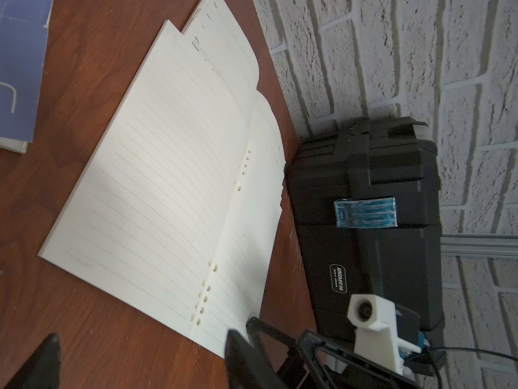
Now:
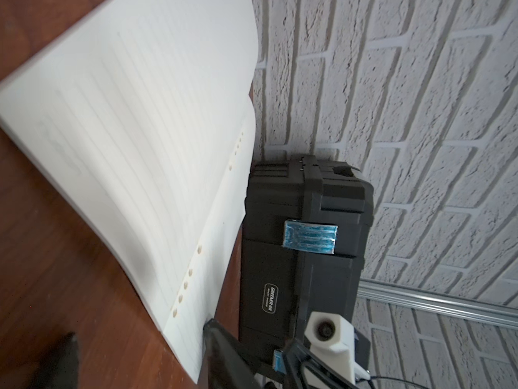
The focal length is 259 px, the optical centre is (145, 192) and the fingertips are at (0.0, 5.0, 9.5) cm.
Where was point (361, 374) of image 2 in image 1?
[408, 347]
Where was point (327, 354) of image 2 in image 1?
[370, 333]
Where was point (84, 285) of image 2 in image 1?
[113, 319]
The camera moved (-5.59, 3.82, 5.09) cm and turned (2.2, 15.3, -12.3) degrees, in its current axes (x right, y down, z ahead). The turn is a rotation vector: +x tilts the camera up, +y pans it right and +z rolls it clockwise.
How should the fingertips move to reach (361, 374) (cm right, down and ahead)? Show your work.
Match in image 1: (408, 347)
Lens distortion: small
With the camera's turn undone = (408, 347) rotated by (-2.2, -15.3, 12.3) degrees = (269, 369)
Shift in x = 269 - 361 = -92 px
Pixels from centre = 269 - 145 = 124 px
Depth = (focal length * move right - pixels from centre * move ahead) / shift = (259 * (-5.59) - 124 * 5.09) / (-92) = (-1447.81 - 631.16) / (-92) = -2078.97 / (-92) = 22.6 cm
Right of the camera: about 19.0 cm
Down from the camera: about 14.9 cm
From the fingertips = (right, down, depth) - fingertips = (19.0, 14.9, 22.6) - (0.0, 5.0, 9.5) = (19.0, 9.9, 13.1) cm
If I closed now, would that point be between the fingertips? no
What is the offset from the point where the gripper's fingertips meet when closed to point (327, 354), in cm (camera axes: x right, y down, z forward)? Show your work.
Match in image 1: (370, 333)
Lens distortion: small
With the camera's turn undone = (370, 333) rotated by (-2.2, -15.3, 12.3) degrees = (244, 356)
Shift in x = 244 - 327 = -83 px
Pixels from centre = 244 - 145 = 99 px
Depth = (focal length * move right - pixels from centre * move ahead) / shift = (259 * (-5.59) - 99 * 5.09) / (-83) = (-1447.81 - 503.91) / (-83) = -1951.72 / (-83) = 23.5 cm
Right of the camera: about 16.7 cm
Down from the camera: about 13.8 cm
From the fingertips = (right, down, depth) - fingertips = (16.7, 13.8, 23.5) - (0.0, 5.0, 9.5) = (16.7, 8.8, 14.0) cm
If I closed now, would that point be between the fingertips? no
